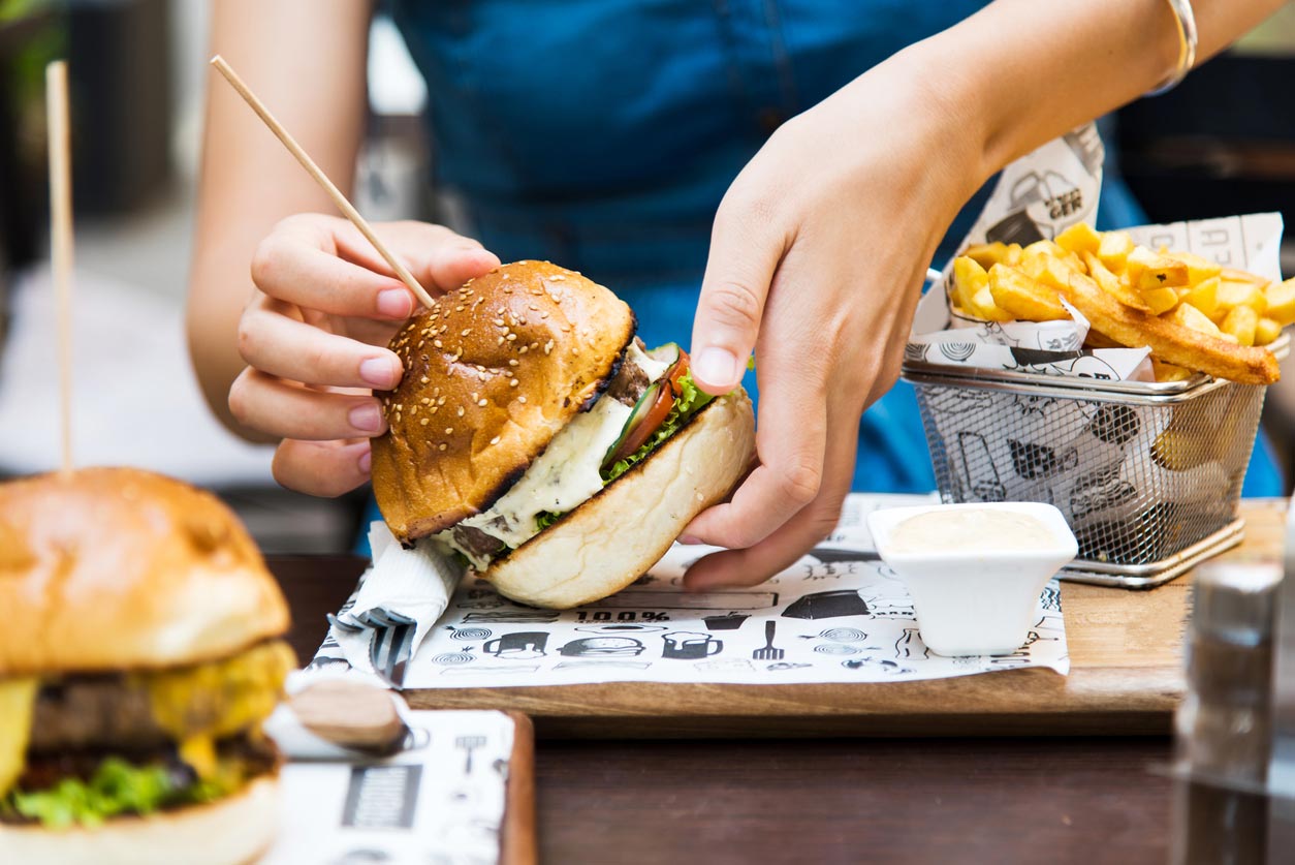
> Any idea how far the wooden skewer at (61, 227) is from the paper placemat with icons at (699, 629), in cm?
roughly 24 centimetres
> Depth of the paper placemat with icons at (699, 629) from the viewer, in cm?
roughly 66 centimetres
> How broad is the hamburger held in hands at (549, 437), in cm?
roughly 10 centimetres
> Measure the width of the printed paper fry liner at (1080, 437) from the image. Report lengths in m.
roughly 0.15 metres
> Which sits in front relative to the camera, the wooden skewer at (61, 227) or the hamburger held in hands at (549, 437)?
the wooden skewer
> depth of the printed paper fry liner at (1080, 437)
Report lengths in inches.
roughly 27 inches
